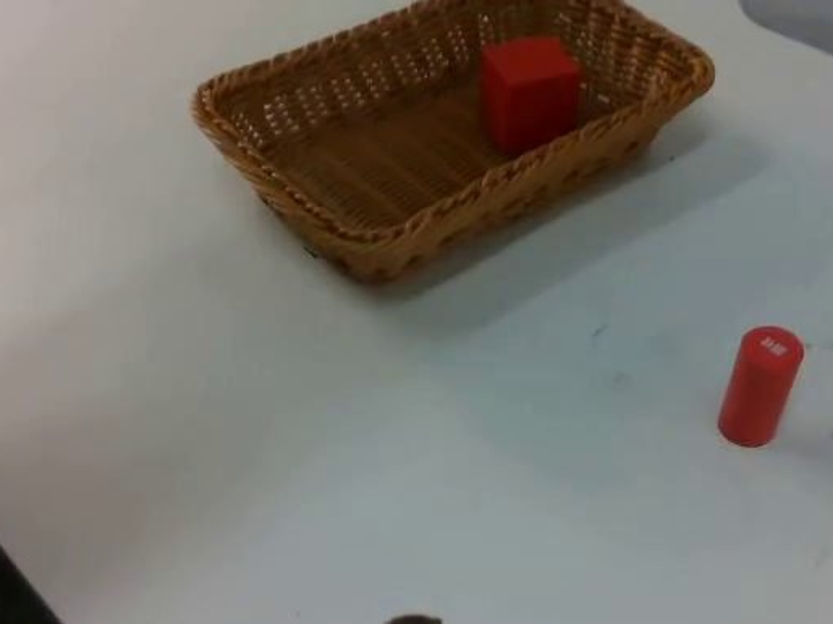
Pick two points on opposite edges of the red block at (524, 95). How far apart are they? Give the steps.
Real size ≈ 6.1 cm
Edges: (483, 99), (578, 91)
Size in the image = √((578 − 483)² + (99 − 91)²) = 95 px
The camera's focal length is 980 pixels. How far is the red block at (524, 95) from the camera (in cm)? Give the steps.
Depth = focal length × real size / size in the image = 980 × 6.1 / 95 = 62.9 cm
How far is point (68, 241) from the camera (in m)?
0.61
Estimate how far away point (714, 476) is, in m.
0.49
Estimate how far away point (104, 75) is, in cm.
73.5
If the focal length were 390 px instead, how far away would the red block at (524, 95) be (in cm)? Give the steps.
Depth = focal length × real size / size in the image = 390 × 6.1 / 95 = 25.0 cm
